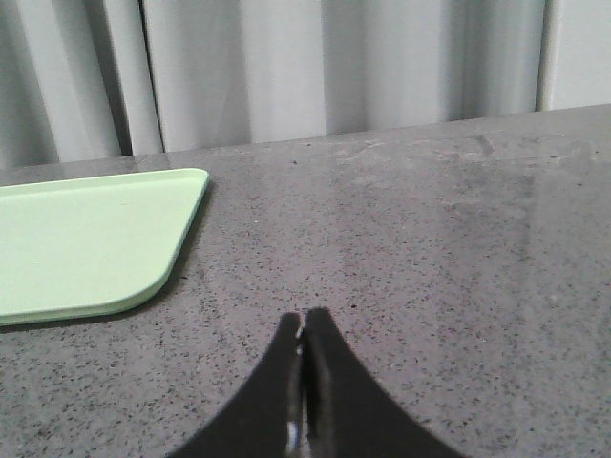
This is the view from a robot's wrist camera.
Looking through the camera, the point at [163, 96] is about 24.9 in away.
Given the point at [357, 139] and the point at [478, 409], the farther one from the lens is the point at [357, 139].
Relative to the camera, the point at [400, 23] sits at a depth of 24.0 in.
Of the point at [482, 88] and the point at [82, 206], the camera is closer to the point at [82, 206].
